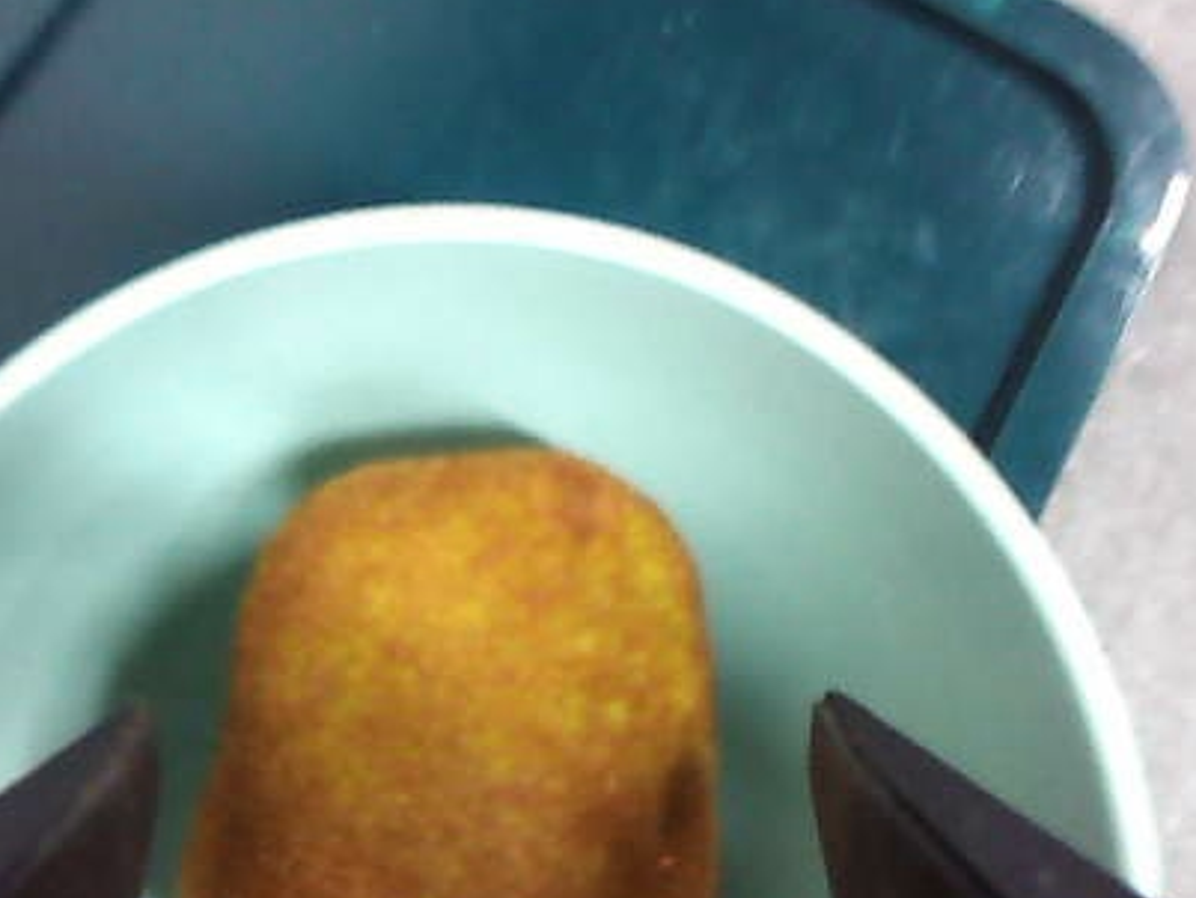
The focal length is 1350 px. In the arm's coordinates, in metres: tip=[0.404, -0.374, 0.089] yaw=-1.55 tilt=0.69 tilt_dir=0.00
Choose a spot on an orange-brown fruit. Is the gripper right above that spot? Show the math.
Orange-brown fruit: at (462, 774)
Going straight down, the gripper lands at: (499, 745)
Offset right in the picture ≈ -0.004 m
Offset up in the picture ≈ -0.003 m
Picture right, in the arm's axes = (cos(yaw), sin(yaw)) = (cos(-1.55), sin(-1.55)) = (0.021, -1.000)
Picture up, in the arm's axes = (-sin(yaw), cos(yaw)) = (1.000, 0.021)
Move = offset right · picture right + offset up · picture up = -0.004 · (0.021, -1.000) + (-0.003) · (1.000, 0.021) = (-0.003, 0.004) m
Goal = tip + move = (0.404, -0.374) + (-0.003, 0.004) = (0.401, -0.370) m
Length of the move = √((-0.003)² + 0.004²) = 0.005 m
Lined up (within 0.02 m)? 0.005 < 0.02, so yes
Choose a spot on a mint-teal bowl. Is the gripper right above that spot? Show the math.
Mint-teal bowl: at (885, 447)
Going straight down, the gripper lands at: (499, 745)
Offset right in the picture ≈ 0.038 m
Offset up in the picture ≈ 0.028 m
Picture right, in the arm's axes = (cos(yaw), sin(yaw)) = (cos(-1.55), sin(-1.55)) = (0.021, -1.000)
Picture up, in the arm's axes = (-sin(yaw), cos(yaw)) = (1.000, 0.021)
Move = offset right · picture right + offset up · picture up = 0.038 · (0.021, -1.000) + 0.028 · (1.000, 0.021) = (0.029, -0.037) m
Goal = tip + move = (0.404, -0.374) + (0.029, -0.037) = (0.433, -0.411) m
Length of the move = √(0.029² + (-0.037)²) = 0.047 m
Lined up (within 0.02 m)? 0.047 ≥ 0.02, so no
